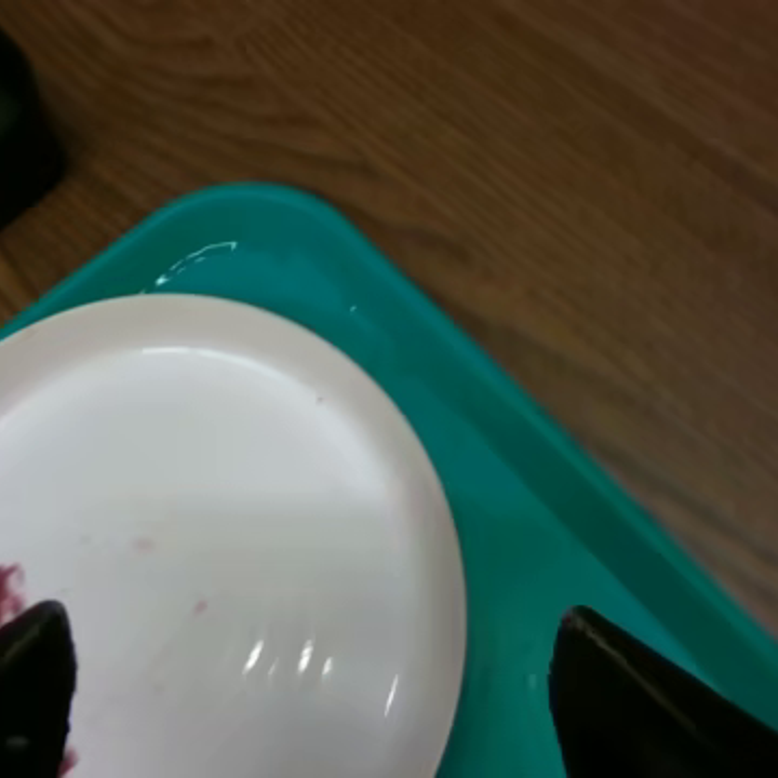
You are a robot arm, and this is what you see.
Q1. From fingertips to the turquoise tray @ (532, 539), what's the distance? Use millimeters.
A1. 132

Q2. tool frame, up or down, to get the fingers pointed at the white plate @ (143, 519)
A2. down

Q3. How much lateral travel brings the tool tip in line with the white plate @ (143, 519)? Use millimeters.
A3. left: 53

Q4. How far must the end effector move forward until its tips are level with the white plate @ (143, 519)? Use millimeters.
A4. 112

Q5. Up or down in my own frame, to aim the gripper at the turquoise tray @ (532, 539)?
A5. down

